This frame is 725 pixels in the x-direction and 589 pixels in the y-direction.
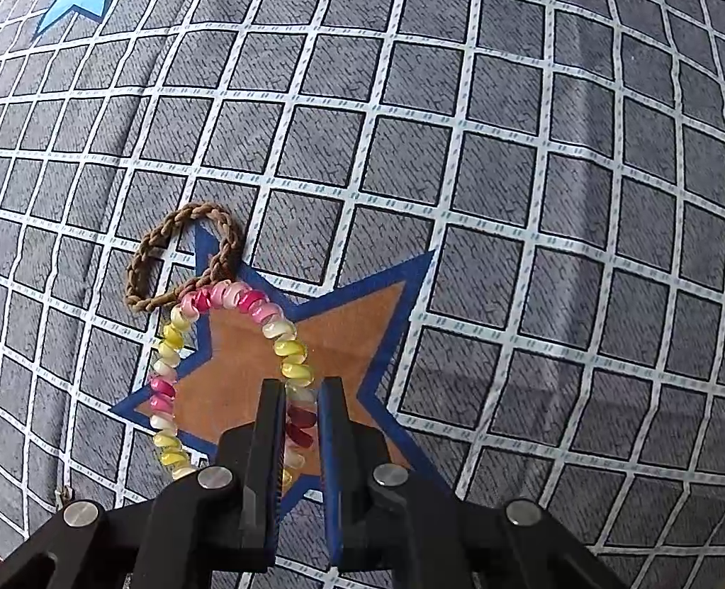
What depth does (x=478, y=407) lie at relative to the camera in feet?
0.57

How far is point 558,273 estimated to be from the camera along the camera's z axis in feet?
0.56

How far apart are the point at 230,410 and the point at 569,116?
0.21 metres

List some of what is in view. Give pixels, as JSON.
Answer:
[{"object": "pink-and-yellow spiral bracelet", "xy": [232, 360]}]

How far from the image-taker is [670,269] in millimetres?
166

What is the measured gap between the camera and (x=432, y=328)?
6.98 inches

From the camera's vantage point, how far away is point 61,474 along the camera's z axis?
0.638ft

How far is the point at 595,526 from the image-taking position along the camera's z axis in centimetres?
16.0

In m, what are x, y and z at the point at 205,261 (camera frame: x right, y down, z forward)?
(-0.072, -0.015, 0.191)

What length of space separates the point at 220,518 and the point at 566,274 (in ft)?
0.52

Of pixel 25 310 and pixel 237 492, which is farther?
pixel 25 310

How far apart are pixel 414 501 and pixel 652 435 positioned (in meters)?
0.16

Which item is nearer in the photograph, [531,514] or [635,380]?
[531,514]

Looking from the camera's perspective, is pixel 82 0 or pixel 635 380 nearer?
pixel 635 380

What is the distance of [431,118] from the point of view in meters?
0.18

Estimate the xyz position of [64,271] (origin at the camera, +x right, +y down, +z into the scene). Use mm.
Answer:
(-165, -12, 201)

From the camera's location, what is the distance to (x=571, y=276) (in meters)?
0.17

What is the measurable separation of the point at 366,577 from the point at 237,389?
0.11 metres
